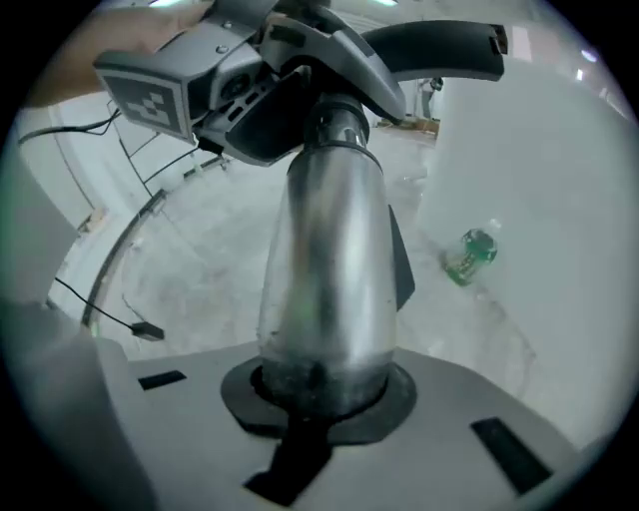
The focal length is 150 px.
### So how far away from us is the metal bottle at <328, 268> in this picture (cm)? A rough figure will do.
about 7 centimetres

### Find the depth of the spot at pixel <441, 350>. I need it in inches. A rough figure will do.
about 10 inches

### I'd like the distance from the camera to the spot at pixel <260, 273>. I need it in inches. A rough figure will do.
about 19 inches

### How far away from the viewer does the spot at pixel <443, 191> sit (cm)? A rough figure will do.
about 37 centimetres

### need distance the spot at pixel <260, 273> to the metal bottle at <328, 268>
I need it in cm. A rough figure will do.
about 46 centimetres

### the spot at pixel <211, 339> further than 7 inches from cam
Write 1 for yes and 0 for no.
1

